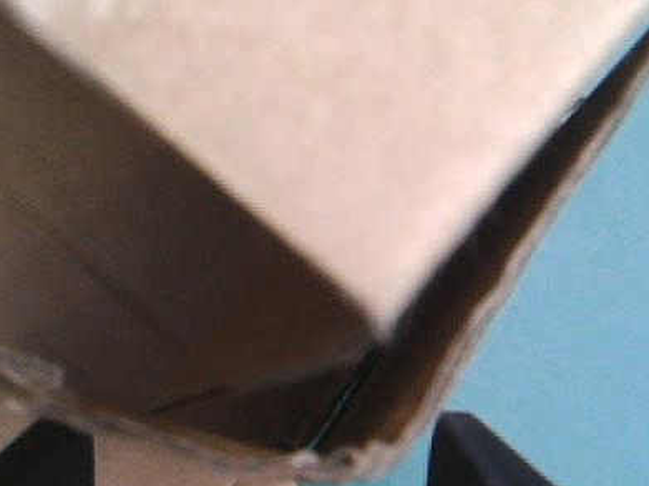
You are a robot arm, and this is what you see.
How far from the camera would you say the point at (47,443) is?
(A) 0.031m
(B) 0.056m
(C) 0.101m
(C)
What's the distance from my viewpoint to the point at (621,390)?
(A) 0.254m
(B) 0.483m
(A)
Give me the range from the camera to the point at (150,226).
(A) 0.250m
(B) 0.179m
(A)
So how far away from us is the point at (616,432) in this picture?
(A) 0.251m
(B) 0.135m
(A)
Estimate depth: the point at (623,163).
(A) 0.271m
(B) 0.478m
(A)
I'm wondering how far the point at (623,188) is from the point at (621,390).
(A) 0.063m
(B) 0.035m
(A)
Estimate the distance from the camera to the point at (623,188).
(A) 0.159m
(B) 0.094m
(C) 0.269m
(C)
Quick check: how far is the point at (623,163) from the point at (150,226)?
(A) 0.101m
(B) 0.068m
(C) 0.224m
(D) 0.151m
(D)
